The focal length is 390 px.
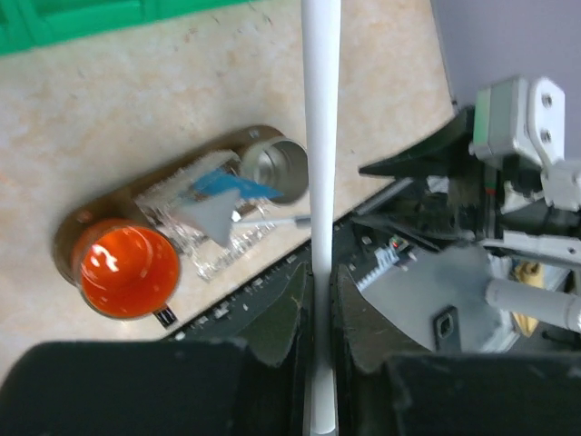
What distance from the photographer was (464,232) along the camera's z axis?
0.240m

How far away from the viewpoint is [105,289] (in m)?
0.390

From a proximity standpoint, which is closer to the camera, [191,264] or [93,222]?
[93,222]

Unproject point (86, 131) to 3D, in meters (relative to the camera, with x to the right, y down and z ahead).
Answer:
(-0.217, -0.093, 0.436)

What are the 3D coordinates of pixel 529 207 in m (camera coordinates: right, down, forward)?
(0.162, -0.007, 0.252)

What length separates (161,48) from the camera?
0.465 meters

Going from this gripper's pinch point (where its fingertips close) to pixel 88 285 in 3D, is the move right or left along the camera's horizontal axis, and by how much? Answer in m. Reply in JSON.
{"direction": "left", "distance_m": 0.190}

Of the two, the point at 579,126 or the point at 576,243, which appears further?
the point at 579,126

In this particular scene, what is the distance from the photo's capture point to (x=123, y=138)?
455mm

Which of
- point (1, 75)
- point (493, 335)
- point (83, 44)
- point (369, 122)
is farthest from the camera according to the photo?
point (493, 335)

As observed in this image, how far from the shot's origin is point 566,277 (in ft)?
3.808

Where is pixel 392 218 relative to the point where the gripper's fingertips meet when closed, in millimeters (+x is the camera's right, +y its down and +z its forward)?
(71, -19, 164)

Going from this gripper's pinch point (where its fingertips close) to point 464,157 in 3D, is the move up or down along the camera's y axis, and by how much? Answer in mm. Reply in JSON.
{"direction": "up", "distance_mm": 64}

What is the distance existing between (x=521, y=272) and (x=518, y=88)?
930 mm

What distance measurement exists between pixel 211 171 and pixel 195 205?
0.178ft

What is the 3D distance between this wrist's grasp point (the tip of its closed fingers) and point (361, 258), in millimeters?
539

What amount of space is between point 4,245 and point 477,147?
1.449ft

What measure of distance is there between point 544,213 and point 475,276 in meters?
0.689

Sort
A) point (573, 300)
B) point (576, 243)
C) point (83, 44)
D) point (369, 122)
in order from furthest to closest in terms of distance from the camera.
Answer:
point (573, 300) > point (369, 122) > point (576, 243) > point (83, 44)

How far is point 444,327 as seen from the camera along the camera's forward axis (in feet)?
2.654

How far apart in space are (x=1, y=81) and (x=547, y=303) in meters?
0.967

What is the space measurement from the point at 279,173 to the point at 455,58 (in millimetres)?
525

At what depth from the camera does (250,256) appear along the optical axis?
561 mm

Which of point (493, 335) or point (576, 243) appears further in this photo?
point (493, 335)

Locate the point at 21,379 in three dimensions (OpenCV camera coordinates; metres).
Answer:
(-0.022, 0.013, 0.034)

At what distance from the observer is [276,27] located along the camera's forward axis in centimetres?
53.9

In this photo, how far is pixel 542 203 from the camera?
24.9 centimetres
